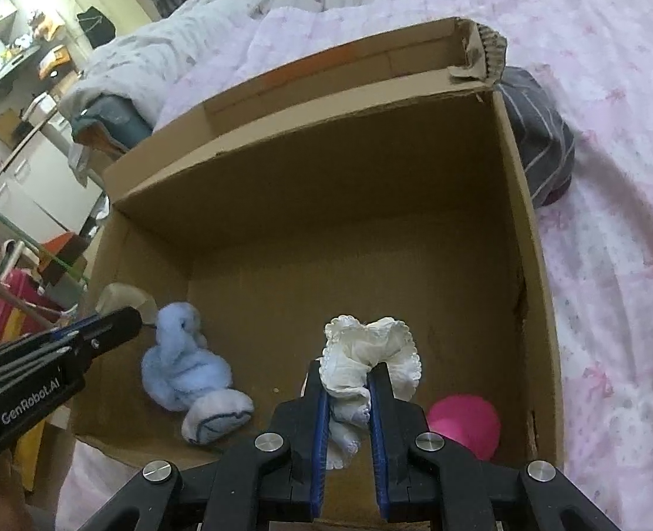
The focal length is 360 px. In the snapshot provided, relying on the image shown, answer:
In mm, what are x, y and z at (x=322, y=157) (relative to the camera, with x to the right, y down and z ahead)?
(-3, -62, 201)

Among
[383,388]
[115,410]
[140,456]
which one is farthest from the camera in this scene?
[115,410]

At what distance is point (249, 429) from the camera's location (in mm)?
231

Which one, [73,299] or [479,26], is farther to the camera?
[73,299]

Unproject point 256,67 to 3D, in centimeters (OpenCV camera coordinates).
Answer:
(-13.2, -36.2, 58.3)

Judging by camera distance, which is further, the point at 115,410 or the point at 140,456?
the point at 115,410

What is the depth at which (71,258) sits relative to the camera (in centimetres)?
144.5

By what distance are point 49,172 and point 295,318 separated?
2.75 m

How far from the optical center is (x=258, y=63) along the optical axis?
23.23 inches

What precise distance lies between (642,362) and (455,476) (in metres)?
0.19

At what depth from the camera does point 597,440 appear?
14.2 cm

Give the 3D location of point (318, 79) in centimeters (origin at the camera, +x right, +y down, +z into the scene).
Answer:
(-1.0, -18.7, 32.8)

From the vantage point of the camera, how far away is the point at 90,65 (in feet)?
1.99

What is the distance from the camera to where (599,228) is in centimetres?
20.5

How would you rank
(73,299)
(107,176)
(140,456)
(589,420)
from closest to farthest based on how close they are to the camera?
(589,420) < (140,456) < (107,176) < (73,299)

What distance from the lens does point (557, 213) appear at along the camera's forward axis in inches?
9.16

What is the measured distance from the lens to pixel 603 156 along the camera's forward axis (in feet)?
0.71

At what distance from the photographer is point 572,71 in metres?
0.29

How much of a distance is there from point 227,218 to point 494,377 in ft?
0.71

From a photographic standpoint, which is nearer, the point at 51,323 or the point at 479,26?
the point at 479,26

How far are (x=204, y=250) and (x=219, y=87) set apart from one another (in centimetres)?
38.8

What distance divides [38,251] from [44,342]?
1.67 meters

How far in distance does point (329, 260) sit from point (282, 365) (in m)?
0.08
